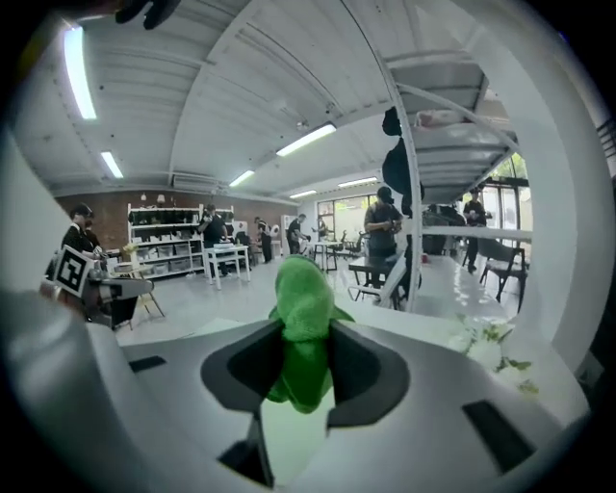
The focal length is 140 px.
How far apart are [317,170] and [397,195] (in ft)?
8.594

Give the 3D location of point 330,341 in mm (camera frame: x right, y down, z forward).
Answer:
(12, 61, 86)

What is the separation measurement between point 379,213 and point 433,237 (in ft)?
3.376

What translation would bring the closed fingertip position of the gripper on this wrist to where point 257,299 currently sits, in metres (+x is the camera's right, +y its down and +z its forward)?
(-0.878, 0.782, 2.105)

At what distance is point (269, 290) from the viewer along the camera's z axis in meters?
2.606

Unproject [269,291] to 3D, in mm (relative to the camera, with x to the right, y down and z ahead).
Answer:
(-786, 783, 2555)

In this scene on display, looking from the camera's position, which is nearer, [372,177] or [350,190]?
[372,177]

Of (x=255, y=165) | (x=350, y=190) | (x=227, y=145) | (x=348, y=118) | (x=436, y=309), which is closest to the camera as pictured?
(x=436, y=309)

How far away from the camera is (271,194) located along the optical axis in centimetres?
519.2

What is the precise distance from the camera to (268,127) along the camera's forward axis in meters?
2.043

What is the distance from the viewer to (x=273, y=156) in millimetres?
2858

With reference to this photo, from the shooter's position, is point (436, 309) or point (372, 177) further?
point (372, 177)

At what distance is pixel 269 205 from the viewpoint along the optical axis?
213.77 inches

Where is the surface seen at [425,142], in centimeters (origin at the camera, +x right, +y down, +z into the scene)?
(53.5, -49.7, 48.3)

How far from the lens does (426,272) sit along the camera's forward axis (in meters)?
1.190

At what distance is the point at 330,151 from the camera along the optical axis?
2.962 m

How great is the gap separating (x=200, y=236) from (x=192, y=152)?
2216mm

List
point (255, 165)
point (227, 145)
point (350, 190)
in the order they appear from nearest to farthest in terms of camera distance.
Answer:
point (227, 145)
point (255, 165)
point (350, 190)

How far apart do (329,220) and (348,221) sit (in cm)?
70.5

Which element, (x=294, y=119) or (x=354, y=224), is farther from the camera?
(x=354, y=224)

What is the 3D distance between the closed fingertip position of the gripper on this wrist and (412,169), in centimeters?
59.7

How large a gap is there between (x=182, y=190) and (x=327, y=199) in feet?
15.420

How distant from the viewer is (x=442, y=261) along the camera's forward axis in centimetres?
151.6

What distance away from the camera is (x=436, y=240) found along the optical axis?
6.104 feet

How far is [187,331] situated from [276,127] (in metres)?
3.295

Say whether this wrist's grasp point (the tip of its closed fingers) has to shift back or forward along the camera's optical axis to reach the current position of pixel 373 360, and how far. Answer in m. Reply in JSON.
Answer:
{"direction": "back", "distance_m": 0.049}

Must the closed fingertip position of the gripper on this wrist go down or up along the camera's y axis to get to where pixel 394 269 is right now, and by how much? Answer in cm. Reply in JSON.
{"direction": "down", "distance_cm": 7.3}
